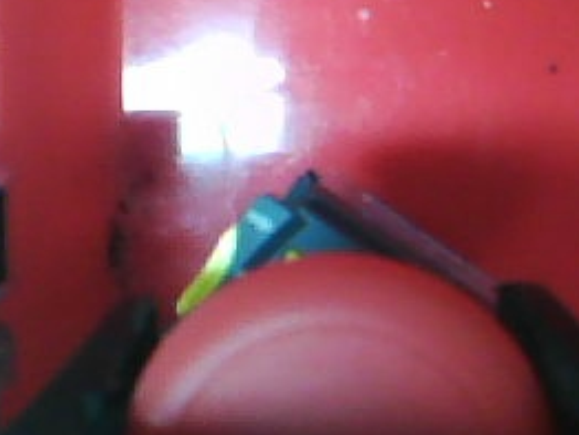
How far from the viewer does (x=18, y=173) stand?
160 mm

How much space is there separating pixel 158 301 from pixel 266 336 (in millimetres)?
96

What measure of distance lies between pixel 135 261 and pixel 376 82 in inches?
1.95

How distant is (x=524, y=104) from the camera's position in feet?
0.569

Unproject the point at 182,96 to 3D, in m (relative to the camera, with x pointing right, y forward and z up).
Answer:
(-0.018, 0.177, 0.020)

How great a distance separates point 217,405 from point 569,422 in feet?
0.093

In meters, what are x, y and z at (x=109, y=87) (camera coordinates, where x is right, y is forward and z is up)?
(-0.029, 0.177, 0.021)

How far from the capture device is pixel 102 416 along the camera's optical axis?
0.304 ft

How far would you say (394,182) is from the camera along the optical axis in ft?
0.578

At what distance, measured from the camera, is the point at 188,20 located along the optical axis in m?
0.175

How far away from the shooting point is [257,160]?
6.99 inches

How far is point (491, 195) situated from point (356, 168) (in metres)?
0.022

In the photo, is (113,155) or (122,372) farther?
(113,155)

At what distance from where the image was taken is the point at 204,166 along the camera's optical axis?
7.02 inches

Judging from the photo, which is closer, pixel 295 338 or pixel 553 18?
pixel 295 338

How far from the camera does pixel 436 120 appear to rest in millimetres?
175

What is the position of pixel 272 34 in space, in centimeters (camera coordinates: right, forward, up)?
(-0.3, 17.4, 3.0)

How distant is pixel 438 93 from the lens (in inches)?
6.86

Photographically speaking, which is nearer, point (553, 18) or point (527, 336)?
point (527, 336)

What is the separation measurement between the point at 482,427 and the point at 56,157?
0.100m

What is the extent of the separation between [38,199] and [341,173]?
4.8 centimetres
